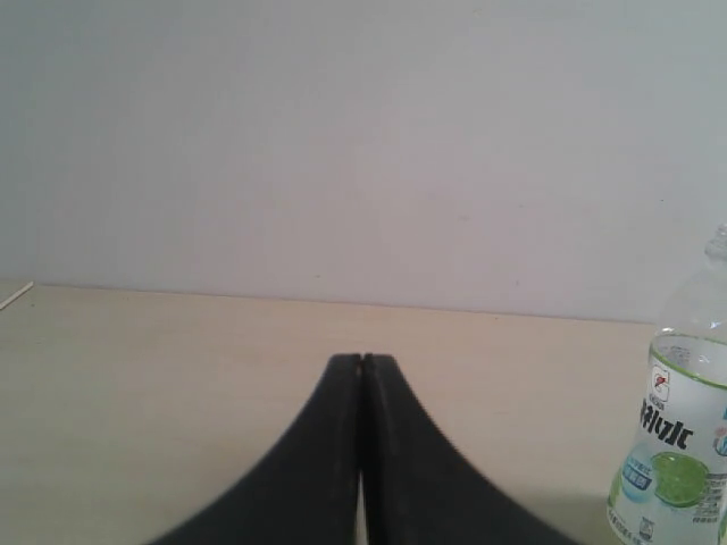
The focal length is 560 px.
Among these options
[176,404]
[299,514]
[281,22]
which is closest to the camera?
[299,514]

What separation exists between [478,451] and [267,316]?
1.001 ft

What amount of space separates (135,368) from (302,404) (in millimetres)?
170

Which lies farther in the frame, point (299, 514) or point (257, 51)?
point (257, 51)

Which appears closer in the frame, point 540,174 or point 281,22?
point 281,22

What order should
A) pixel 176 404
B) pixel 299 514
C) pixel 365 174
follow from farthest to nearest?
pixel 365 174 → pixel 176 404 → pixel 299 514

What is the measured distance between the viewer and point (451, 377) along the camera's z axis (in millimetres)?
570

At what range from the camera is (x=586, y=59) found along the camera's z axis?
0.606m

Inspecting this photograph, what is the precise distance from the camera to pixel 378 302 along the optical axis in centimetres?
71.8

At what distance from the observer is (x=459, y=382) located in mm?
564

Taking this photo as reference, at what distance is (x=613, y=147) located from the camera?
0.643 meters

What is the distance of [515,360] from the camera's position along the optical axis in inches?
24.19

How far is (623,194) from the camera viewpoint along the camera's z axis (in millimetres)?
665

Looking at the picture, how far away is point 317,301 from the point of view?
717mm

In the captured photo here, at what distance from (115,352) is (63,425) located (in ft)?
0.377

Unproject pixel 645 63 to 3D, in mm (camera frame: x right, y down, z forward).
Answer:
(306, -198, 608)

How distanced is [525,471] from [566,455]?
46 mm

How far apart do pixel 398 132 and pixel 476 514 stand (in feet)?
1.945

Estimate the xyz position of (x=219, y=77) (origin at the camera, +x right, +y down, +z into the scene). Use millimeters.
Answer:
(-154, -184, 610)

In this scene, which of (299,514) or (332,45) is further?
(332,45)

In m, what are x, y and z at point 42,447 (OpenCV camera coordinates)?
(-0.244, 0.154, 0.432)

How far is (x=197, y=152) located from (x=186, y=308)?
18.5 centimetres

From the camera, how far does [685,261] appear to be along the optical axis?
0.700 meters
